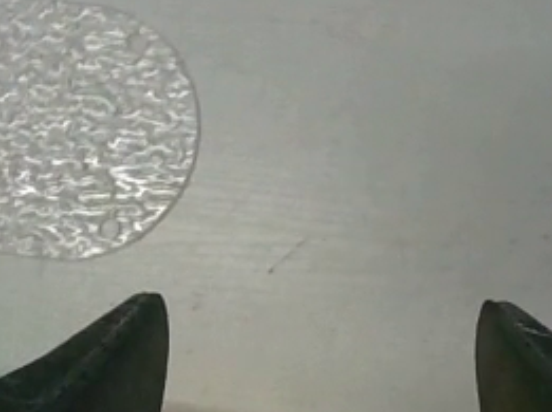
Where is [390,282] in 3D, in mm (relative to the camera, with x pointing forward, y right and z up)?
(356, 49, -33)

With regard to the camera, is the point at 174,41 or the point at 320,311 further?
the point at 174,41

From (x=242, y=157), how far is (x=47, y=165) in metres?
0.09

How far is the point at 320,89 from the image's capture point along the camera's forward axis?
0.37 m

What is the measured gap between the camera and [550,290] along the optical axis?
34.8 cm

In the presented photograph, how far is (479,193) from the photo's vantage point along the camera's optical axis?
357 millimetres

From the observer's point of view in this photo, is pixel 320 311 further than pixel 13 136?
No

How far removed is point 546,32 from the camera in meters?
0.36

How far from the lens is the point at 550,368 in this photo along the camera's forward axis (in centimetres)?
10.4

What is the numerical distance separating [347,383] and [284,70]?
140 mm

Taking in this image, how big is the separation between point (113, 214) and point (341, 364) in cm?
12.0

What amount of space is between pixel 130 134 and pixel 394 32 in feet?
0.41

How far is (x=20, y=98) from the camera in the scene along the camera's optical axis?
15.20 inches

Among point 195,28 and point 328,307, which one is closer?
point 328,307

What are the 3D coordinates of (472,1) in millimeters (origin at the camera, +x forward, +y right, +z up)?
(368, 88, 92)

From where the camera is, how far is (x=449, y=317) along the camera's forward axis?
1.152 ft

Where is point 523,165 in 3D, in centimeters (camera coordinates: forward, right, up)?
(35.6, 10.8, 1.7)

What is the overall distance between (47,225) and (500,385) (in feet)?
0.94

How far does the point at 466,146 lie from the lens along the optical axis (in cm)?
36.0

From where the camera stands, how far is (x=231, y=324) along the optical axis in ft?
1.19

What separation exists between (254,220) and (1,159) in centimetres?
11.9
